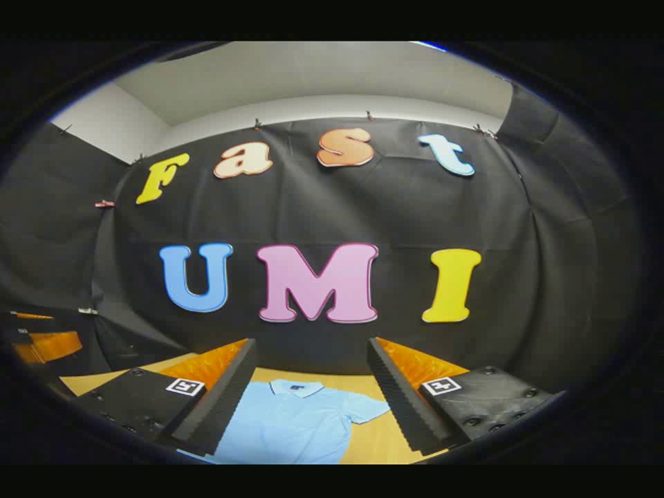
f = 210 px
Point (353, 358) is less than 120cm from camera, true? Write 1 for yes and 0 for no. 1
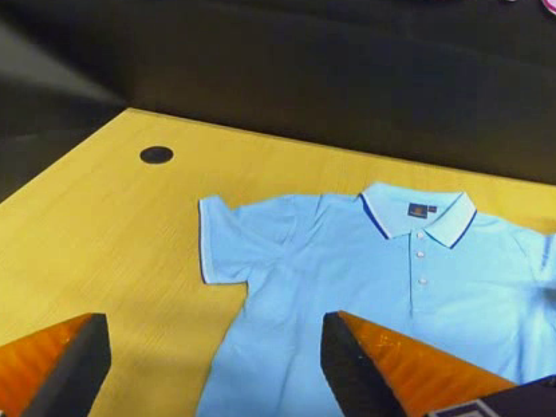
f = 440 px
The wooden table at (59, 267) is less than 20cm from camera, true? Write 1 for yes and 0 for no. 0
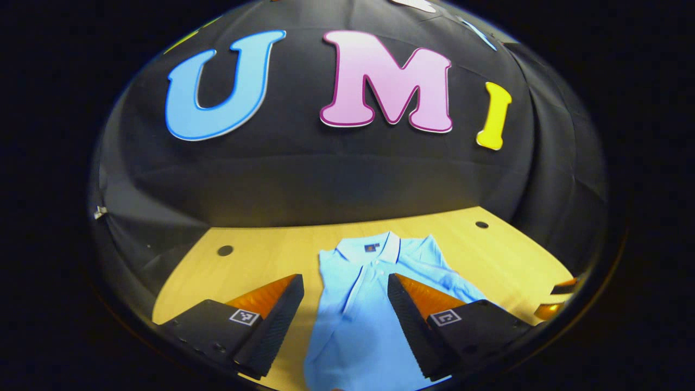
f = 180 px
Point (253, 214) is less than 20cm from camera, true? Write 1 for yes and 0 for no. 0
